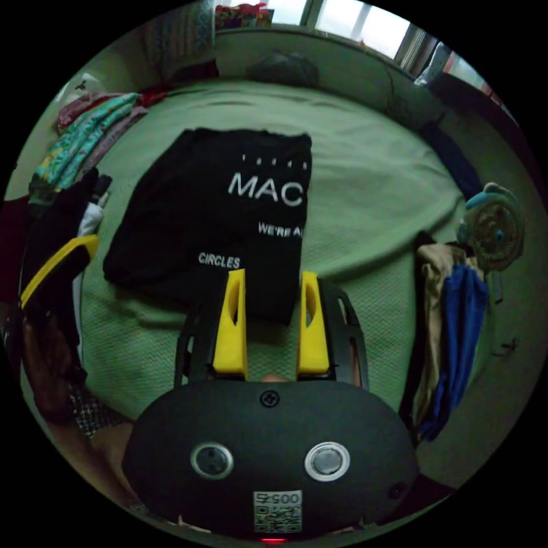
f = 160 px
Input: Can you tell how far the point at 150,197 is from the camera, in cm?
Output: The camera is 22.7cm from the point at 150,197.
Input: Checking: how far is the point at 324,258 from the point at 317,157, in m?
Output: About 0.240m, straight-line.
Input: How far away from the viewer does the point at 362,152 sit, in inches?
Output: The depth is 12.4in.
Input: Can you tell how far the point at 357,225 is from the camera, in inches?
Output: It's roughly 9.1in from the lens.
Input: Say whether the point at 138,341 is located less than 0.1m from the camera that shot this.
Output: no
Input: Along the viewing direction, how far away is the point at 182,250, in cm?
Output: The point at 182,250 sits about 20.9cm away.
